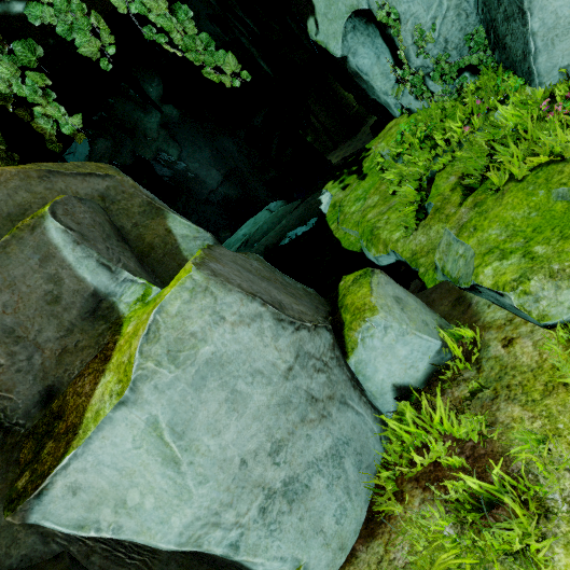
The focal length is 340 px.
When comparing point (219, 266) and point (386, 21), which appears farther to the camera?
point (386, 21)

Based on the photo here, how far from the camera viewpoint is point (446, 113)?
6303 millimetres

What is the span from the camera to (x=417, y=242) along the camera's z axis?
552cm

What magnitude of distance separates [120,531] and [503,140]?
5.43 metres

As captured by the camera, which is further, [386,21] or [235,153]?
[235,153]

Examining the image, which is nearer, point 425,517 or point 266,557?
point 266,557

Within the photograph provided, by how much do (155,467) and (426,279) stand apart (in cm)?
424

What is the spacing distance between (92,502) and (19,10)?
5.21 m

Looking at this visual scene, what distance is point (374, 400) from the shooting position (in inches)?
139

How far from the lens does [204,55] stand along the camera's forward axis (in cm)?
365

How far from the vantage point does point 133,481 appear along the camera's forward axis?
2076mm

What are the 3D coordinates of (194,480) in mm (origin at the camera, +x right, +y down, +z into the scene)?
(-564, 1205, 2135)

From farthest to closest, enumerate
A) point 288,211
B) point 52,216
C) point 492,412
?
point 288,211
point 492,412
point 52,216

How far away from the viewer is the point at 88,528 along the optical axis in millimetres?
1965

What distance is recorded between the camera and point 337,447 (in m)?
2.85

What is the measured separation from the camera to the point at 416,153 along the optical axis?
630cm

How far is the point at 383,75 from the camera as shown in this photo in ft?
24.8

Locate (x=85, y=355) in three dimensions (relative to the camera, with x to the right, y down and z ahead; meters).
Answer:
(-1.46, 0.51, 2.47)

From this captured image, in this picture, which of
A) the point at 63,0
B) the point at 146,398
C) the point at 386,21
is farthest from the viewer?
the point at 386,21

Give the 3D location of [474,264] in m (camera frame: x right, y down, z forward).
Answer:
(1.92, -0.21, 3.58)

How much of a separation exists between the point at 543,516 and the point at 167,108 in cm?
2342

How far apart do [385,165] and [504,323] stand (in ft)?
16.6

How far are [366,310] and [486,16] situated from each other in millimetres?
5264
